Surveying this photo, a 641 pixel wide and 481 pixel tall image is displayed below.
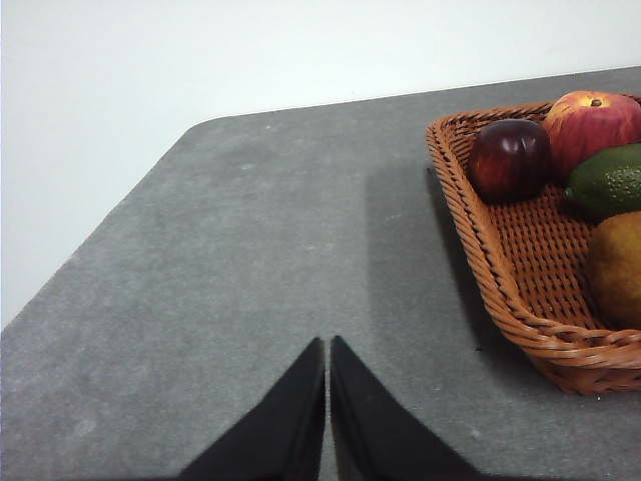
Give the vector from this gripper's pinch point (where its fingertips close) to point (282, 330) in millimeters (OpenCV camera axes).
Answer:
(-31, 29, 175)

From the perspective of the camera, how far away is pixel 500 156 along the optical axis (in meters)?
0.34

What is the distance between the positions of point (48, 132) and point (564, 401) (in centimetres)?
82.2

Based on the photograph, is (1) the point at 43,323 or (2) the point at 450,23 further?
(2) the point at 450,23

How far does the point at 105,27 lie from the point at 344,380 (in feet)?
2.46

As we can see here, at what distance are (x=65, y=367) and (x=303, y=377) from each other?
265mm

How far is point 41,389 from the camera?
284 mm

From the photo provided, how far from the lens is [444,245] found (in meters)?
0.35

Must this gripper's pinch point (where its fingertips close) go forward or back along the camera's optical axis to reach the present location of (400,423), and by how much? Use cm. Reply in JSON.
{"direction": "back", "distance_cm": 4.3}

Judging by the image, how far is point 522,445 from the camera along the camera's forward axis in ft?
0.70

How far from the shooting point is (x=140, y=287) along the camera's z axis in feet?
1.19

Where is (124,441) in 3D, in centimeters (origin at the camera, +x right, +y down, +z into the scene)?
(-10.9, 10.7, 24.4)

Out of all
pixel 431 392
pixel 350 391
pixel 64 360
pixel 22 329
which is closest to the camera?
pixel 350 391

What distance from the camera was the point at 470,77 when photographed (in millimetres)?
685

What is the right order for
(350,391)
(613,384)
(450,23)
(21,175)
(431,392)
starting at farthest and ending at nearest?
(21,175) → (450,23) → (431,392) → (613,384) → (350,391)

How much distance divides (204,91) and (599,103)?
1.817ft

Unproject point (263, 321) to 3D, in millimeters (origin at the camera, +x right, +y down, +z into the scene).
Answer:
(-44, 54, 309)

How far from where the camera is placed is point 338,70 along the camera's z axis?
68.4cm

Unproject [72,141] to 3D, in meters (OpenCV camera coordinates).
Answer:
(-0.424, -0.165, 0.759)

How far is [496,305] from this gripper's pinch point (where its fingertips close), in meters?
0.12

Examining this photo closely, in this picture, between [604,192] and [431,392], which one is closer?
[431,392]

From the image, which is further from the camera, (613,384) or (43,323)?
(43,323)

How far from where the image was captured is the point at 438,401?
238 mm

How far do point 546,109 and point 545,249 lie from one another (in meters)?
0.15

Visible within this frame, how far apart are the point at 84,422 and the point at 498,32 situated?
0.68 metres

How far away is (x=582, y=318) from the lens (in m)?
0.26

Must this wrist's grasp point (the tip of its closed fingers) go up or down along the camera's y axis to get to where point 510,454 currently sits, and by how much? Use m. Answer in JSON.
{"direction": "down", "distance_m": 0.068}
